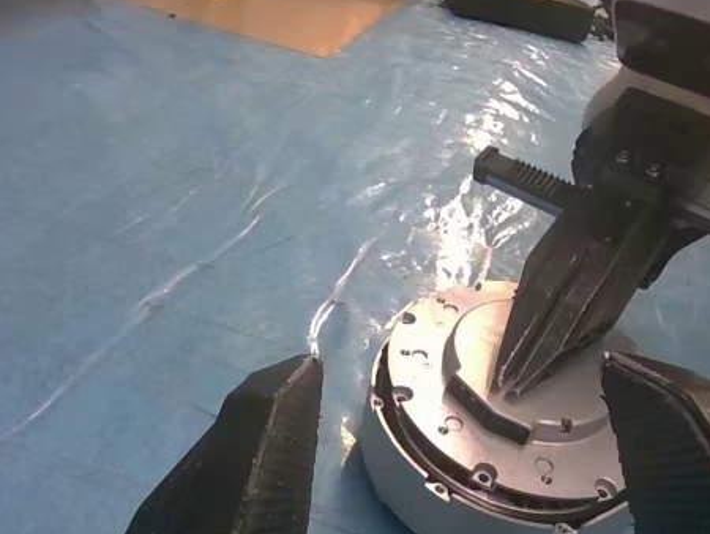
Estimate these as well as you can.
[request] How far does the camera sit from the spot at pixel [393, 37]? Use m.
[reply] 0.698 m.
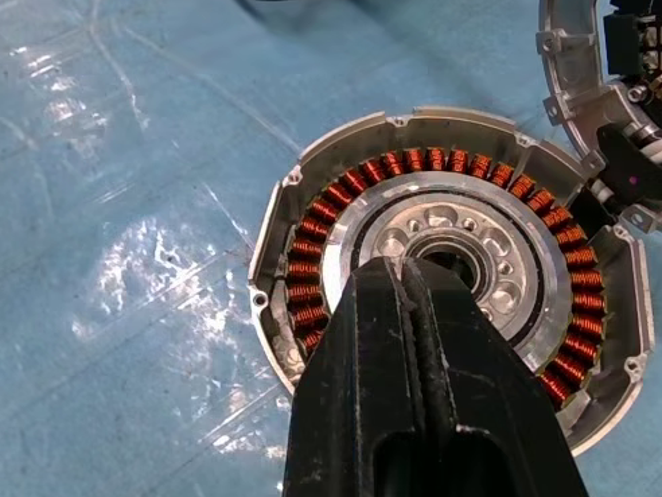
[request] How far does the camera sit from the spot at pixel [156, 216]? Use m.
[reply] 0.167 m.
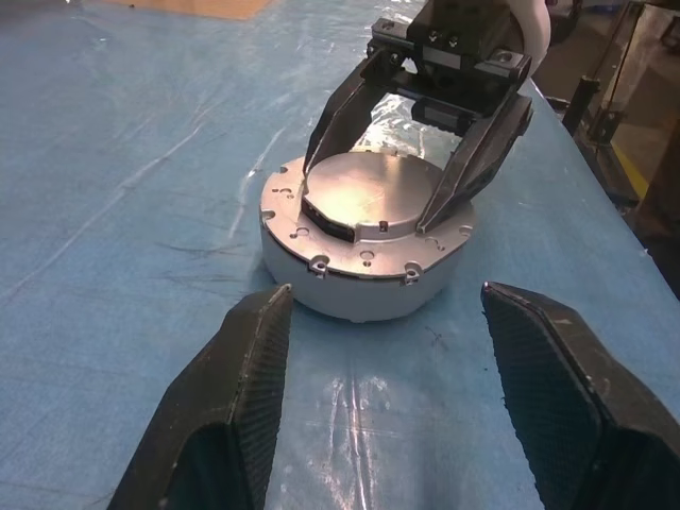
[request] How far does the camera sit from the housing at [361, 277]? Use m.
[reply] 0.161 m.
